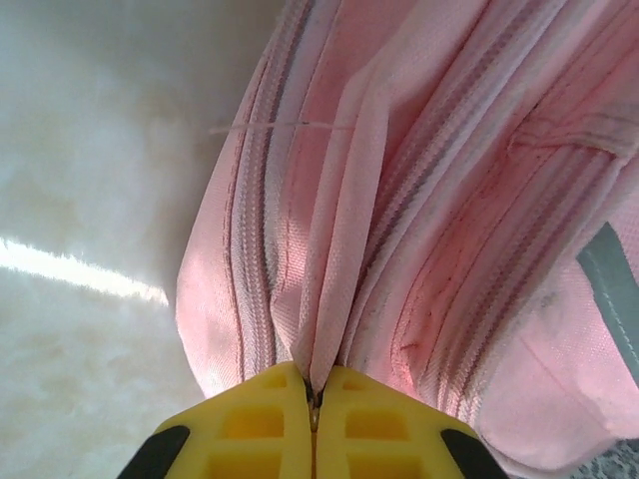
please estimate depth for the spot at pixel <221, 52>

approx. 14.2 centimetres

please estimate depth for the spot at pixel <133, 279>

approx. 16.4 centimetres

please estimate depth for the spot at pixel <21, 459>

approx. 17.7 centimetres

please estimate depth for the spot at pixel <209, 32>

approx. 13.7 centimetres

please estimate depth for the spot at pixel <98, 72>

approx. 12.7 centimetres

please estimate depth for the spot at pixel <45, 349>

approx. 16.0 centimetres

